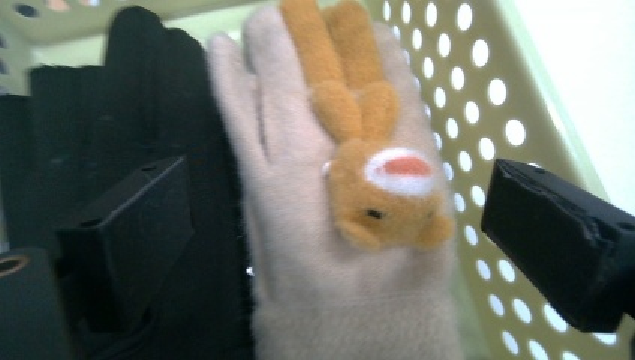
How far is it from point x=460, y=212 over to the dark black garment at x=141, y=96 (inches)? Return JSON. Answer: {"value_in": 6.0}
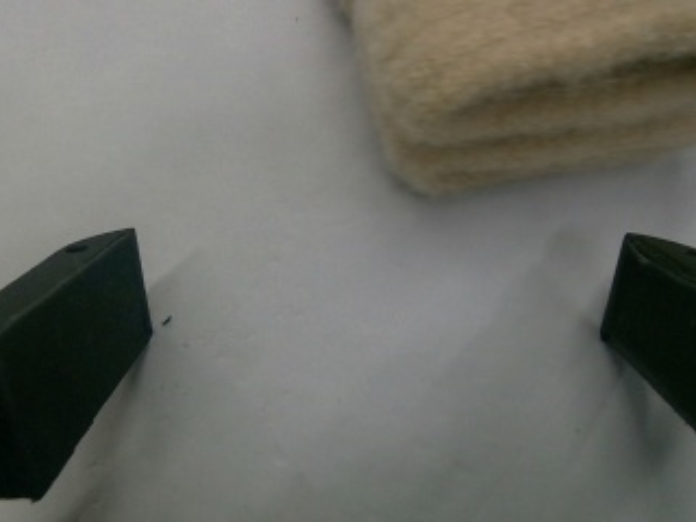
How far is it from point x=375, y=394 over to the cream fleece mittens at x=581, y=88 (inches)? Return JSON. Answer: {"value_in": 2.7}
